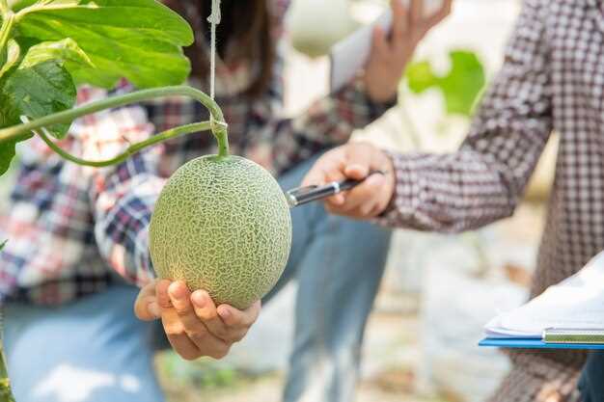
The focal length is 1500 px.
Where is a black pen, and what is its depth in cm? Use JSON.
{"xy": [322, 191], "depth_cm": 177.9}
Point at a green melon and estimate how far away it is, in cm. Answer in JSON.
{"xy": [221, 229], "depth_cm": 142.3}
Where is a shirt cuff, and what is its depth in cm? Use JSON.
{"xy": [401, 192], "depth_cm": 189.7}
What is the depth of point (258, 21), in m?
2.344
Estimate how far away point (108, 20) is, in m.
1.437
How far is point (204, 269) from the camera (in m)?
1.439
